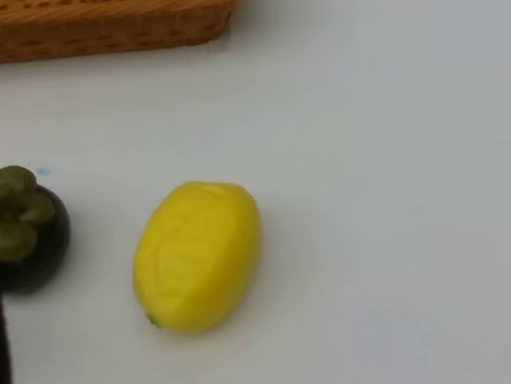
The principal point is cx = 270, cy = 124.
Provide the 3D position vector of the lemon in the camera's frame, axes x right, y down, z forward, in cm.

(-3.9, 6.6, 37.7)

